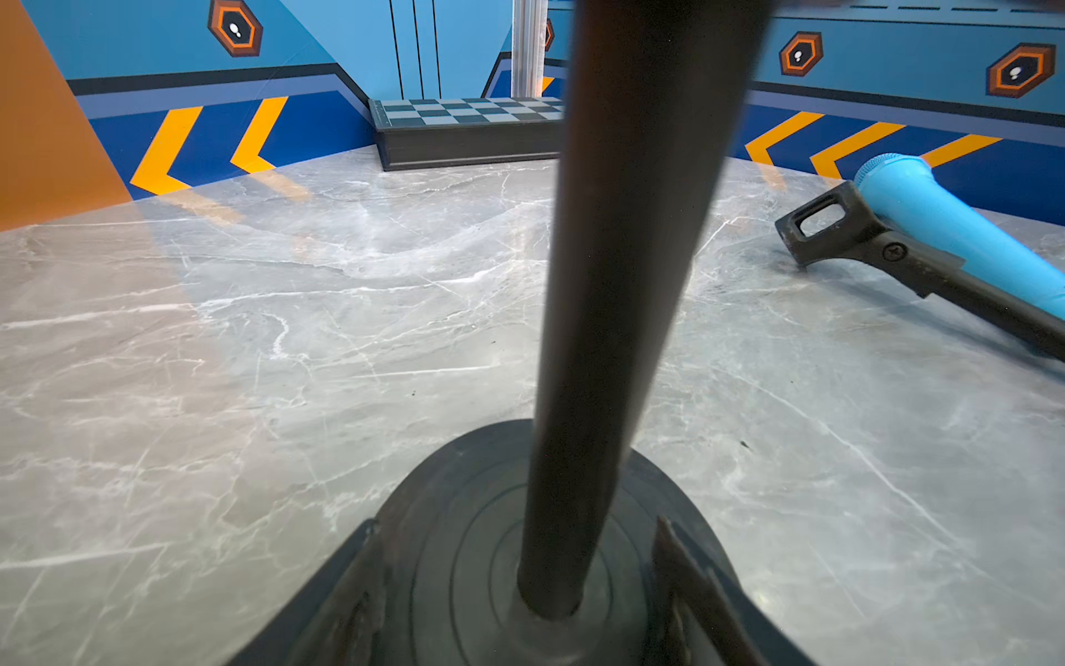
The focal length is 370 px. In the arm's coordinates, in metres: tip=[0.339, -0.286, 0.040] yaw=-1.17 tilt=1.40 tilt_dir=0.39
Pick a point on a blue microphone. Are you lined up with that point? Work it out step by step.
Blue microphone: at (951, 231)
Spot straight below the gripper: (516, 589)
Offset right in the image ≈ 0.311 m
Offset up in the image ≈ 0.207 m
Image right, in the arm's axes = (cos(yaw), sin(yaw)) = (cos(-1.17), sin(-1.17)) = (0.390, -0.921)
Image up, in the arm's axes = (-sin(yaw), cos(yaw)) = (0.921, 0.390)
Move = offset right · image right + offset up · image up = 0.311 · (0.390, -0.921) + 0.207 · (0.921, 0.390) = (0.312, -0.206) m
Goal = tip + move = (0.339, -0.286) + (0.312, -0.206) = (0.651, -0.492) m
Distance to move = √(0.312² + (-0.206)²) = 0.374 m
Lined up (within 0.02 m)? 0.374 ≥ 0.02, so no
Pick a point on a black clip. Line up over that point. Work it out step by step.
Black clip: at (852, 231)
Spot straight below the gripper: (516, 589)
Offset right in the image ≈ 0.211 m
Offset up in the image ≈ 0.177 m
Image right, in the arm's axes = (cos(yaw), sin(yaw)) = (cos(-1.17), sin(-1.17)) = (0.390, -0.921)
Image up, in the arm's axes = (-sin(yaw), cos(yaw)) = (0.921, 0.390)
Move = offset right · image right + offset up · image up = 0.211 · (0.390, -0.921) + 0.177 · (0.921, 0.390) = (0.245, -0.125) m
Goal = tip + move = (0.339, -0.286) + (0.245, -0.125) = (0.584, -0.411) m
Distance to move = √(0.245² + (-0.125)²) = 0.275 m
Lined up to begin with (within 0.02 m)? 0.275 ≥ 0.02, so no
